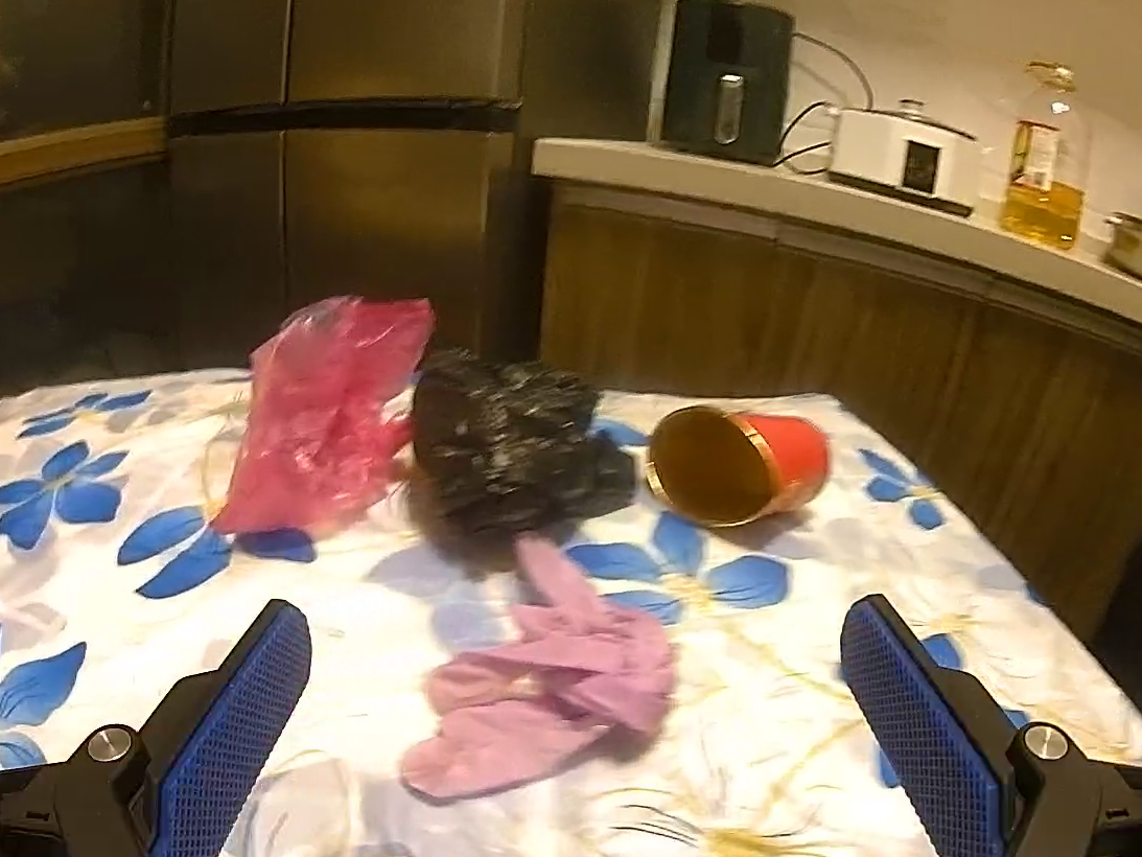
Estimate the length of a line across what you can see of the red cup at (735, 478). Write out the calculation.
Actual size ~ 5.6 cm
Opposite edges: (730, 526), (744, 413)
Size in pixels = sqrt((744 - 730)**2 + (526 - 413)**2) = 114 px
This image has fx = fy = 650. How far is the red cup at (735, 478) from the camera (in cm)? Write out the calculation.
Depth = focal length * actual size / size in pixels = 650 * 5.6 / 114 = 31.9 cm
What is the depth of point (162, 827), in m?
0.055
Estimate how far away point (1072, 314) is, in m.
0.658
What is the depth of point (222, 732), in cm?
7.4
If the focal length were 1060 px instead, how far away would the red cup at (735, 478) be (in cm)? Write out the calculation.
Depth = focal length * actual size / size in pixels = 1060 * 5.6 / 114 = 52.1 cm
